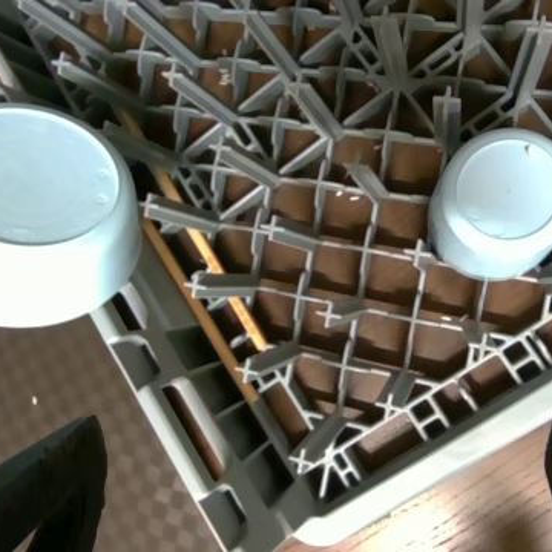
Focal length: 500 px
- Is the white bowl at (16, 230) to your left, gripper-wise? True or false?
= True
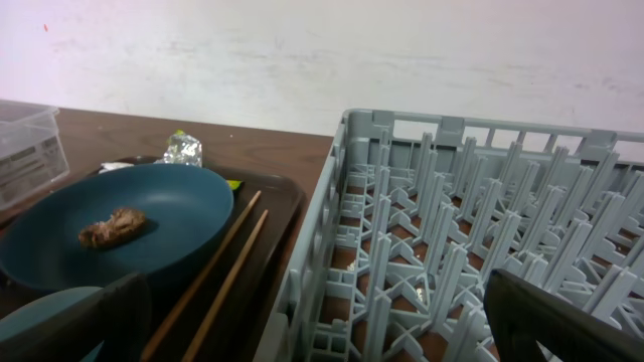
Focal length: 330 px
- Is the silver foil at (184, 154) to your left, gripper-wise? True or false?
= True
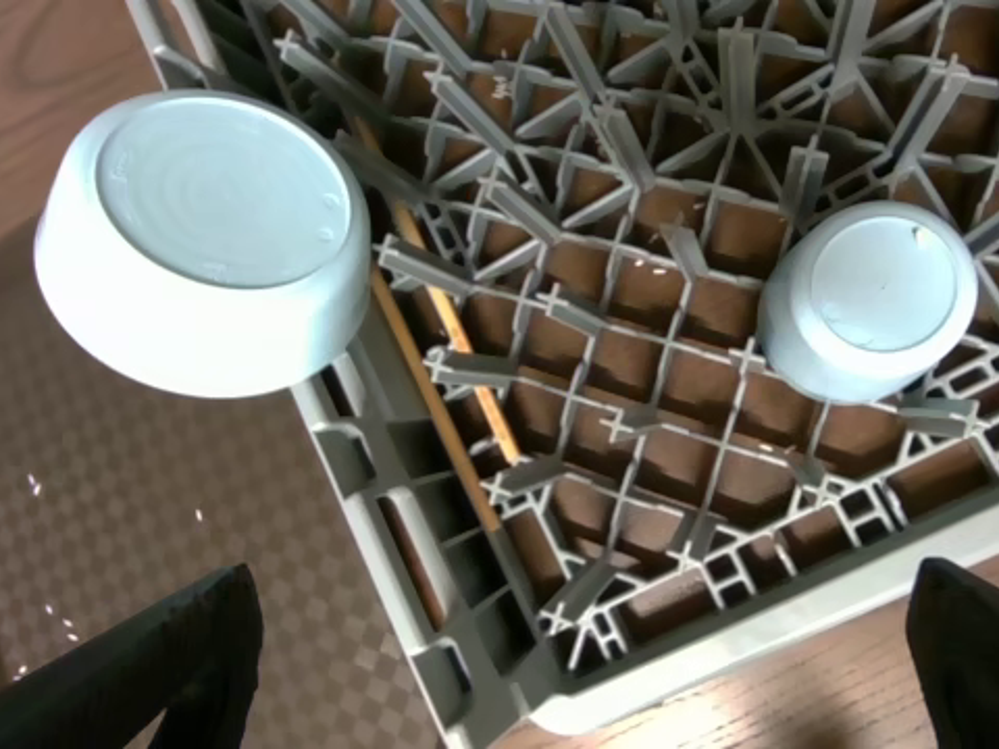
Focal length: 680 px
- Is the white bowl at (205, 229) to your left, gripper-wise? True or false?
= True
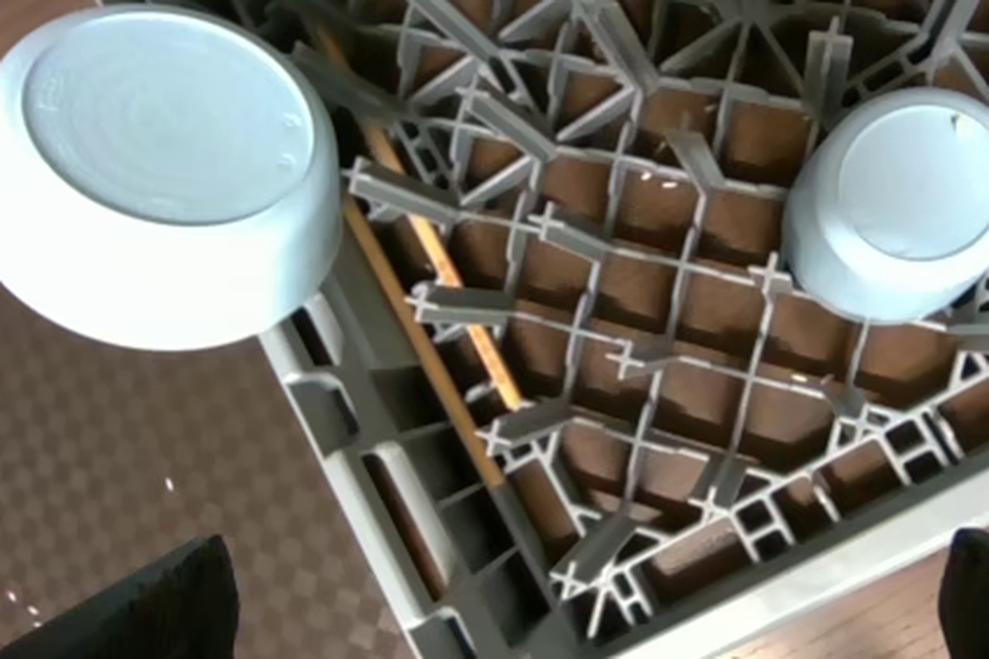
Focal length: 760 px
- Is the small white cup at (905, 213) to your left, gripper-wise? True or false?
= False
